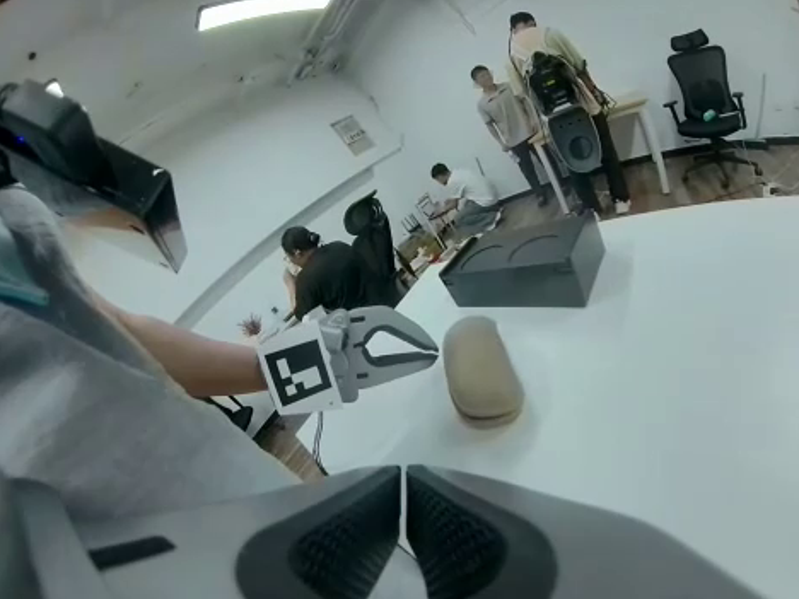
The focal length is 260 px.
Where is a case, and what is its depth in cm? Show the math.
Pixel: (485, 364)
Opposite edges: (447, 386), (510, 359)
Apparent span = √((510 − 447)² + (386 − 359)²) = 69 px
Real span ≈ 7.4 cm
Depth = focal length × real span ÷ apparent span = 260 × 7.4 ÷ 69 = 27.9 cm
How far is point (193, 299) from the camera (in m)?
1.90
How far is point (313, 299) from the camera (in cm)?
130.5
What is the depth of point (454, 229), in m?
2.70
